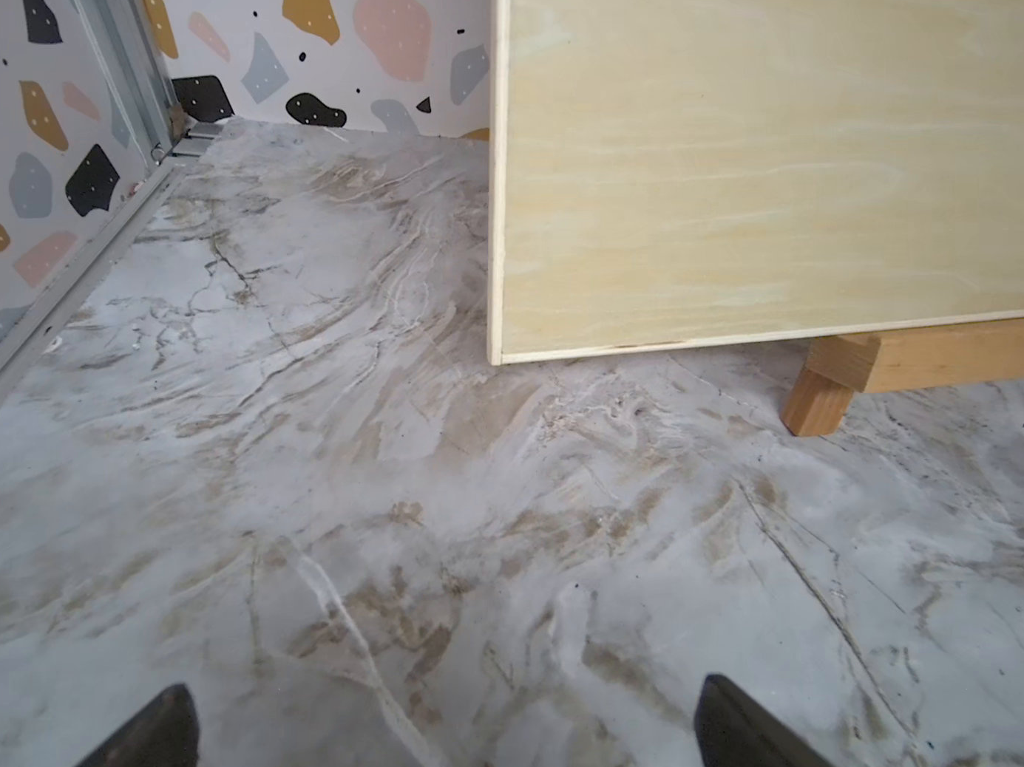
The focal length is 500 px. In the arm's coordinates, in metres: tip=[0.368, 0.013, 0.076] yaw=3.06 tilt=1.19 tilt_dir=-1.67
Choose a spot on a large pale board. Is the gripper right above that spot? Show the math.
Large pale board: pixel (815, 148)
Going straight down, the gripper lands at: (444, 761)
Error right in the image ≈ 0.113 m
Error up in the image ≈ 0.137 m
Image right, in the arm's axes = (cos(yaw), sin(yaw)) = (cos(3.06), sin(3.06)) = (-0.997, 0.082)
Image up, in the arm's axes = (-sin(yaw), cos(yaw)) = (-0.082, -0.997)
Move = error right * image right + error up * image up = 0.113 * (-0.997, 0.082) + 0.137 * (-0.082, -0.997) = (-0.124, -0.127) m
Goal = tip + move = (0.368, 0.013) + (-0.124, -0.127) = (0.244, -0.114) m
Length of the move = sqrt((-0.124)^2 + (-0.127)^2) = 0.177 m
Lined up (within 0.02 m)? 0.177 >= 0.02, so no
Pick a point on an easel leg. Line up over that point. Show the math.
Easel leg: pixel (815, 406)
Going straight down, the gripper lands at: (444, 761)
Error right in the image ≈ 0.159 m
Error up in the image ≈ 0.118 m
Image right, in the arm's axes = (cos(yaw), sin(yaw)) = (cos(3.06), sin(3.06)) = (-0.997, 0.082)
Image up, in the arm's axes = (-sin(yaw), cos(yaw)) = (-0.082, -0.997)
Move = error right * image right + error up * image up = 0.159 * (-0.997, 0.082) + 0.118 * (-0.082, -0.997) = (-0.168, -0.105) m
Goal = tip + move = (0.368, 0.013) + (-0.168, -0.105) = (0.200, -0.092) m
Length of the move = sqrt((-0.168)^2 + (-0.105)^2) = 0.198 m
Already lined up (within 0.02 m)? 0.198 >= 0.02, so no
